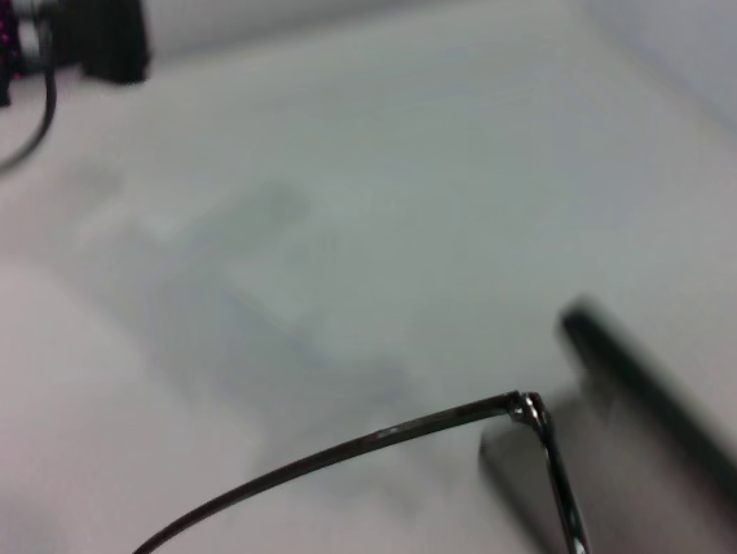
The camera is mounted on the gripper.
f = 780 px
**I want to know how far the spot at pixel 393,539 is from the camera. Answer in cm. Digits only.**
38.7

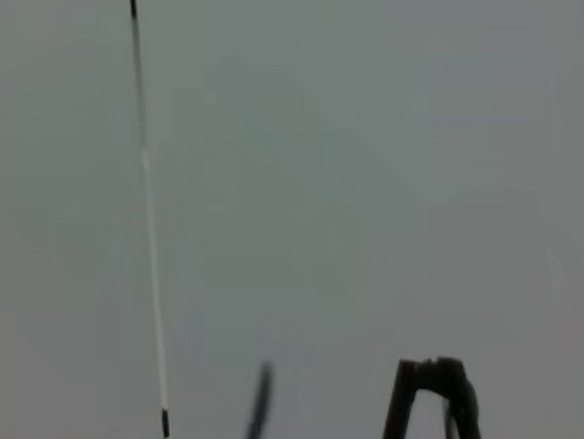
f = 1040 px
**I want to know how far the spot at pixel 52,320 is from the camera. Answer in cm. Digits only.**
58.7

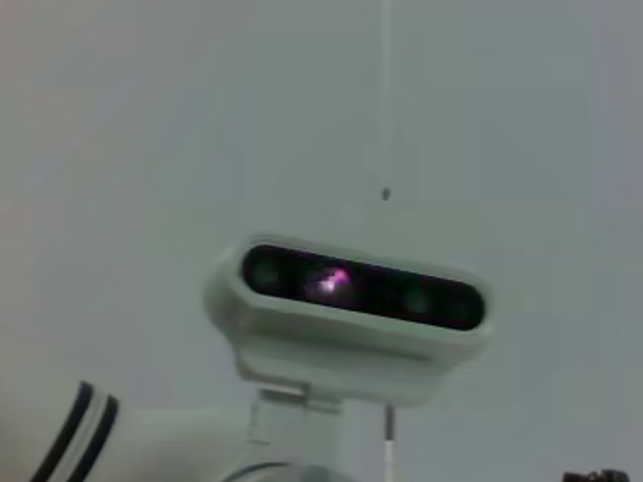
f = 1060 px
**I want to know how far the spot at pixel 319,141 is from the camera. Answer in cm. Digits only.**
71.6

